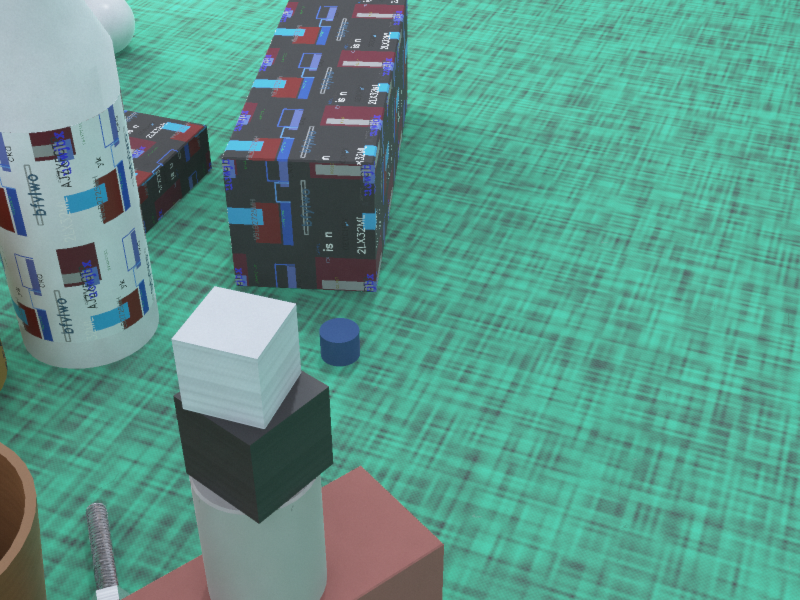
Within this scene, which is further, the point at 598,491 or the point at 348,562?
the point at 598,491

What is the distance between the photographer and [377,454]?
0.451m

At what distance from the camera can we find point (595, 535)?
41.6cm

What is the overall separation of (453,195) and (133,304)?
201 mm

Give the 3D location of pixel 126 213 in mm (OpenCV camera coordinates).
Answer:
(-117, -37, 469)

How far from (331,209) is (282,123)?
0.166ft

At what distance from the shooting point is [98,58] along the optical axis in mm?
427

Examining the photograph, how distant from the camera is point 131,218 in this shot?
47.4 cm

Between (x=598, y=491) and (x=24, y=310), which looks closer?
(x=598, y=491)

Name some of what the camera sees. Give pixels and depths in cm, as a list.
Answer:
- box [319, 148]: 50.7 cm
- cube [238, 356]: 27.1 cm

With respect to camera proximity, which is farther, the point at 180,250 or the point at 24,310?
the point at 180,250

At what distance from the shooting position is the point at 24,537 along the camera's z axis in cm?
29.8

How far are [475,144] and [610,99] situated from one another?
10.7 centimetres

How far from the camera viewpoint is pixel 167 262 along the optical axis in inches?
22.09

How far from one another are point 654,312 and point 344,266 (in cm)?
15.0

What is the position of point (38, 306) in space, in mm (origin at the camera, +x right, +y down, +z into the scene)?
(-156, 3, 476)

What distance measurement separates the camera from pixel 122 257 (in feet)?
1.558

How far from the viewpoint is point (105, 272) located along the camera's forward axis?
47.1 centimetres
